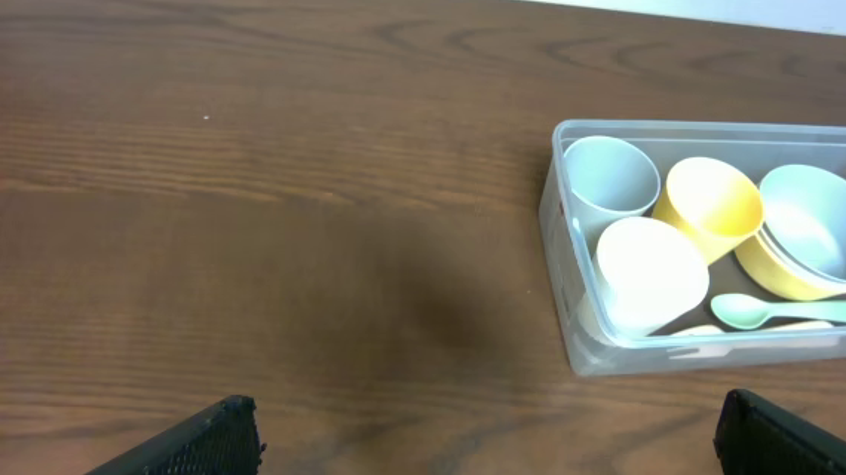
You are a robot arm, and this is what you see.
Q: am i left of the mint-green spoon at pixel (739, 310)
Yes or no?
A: Yes.
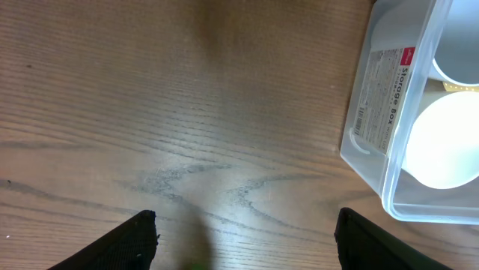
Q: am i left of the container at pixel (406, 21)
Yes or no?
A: Yes.
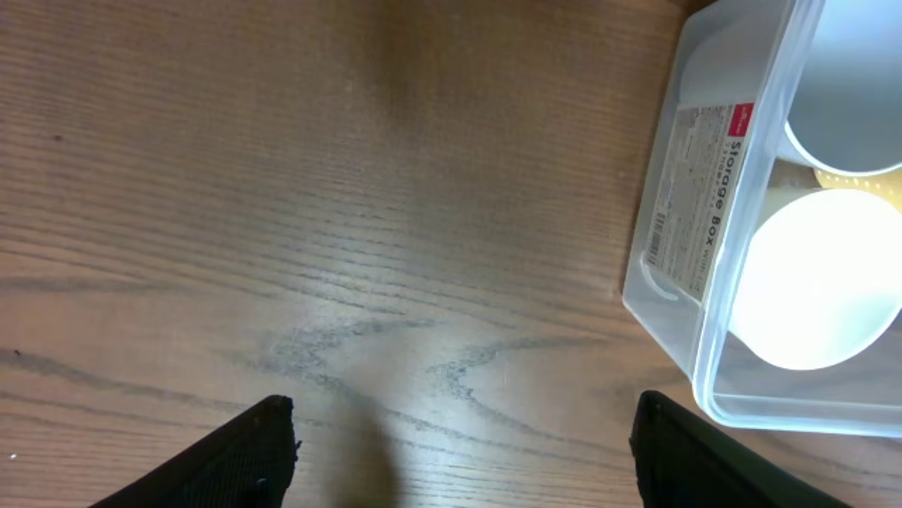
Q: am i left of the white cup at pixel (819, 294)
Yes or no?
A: Yes.
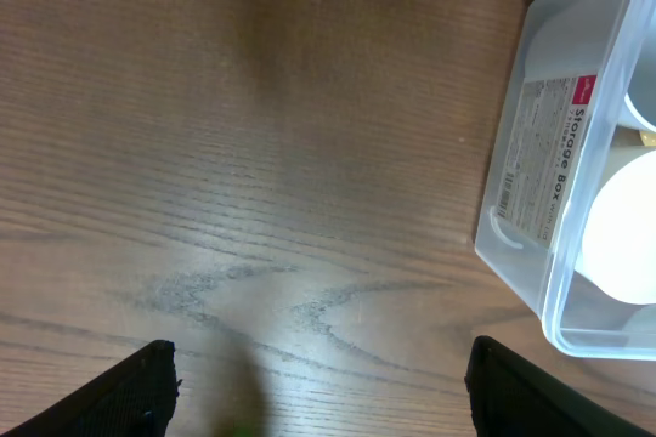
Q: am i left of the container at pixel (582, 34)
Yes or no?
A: Yes.
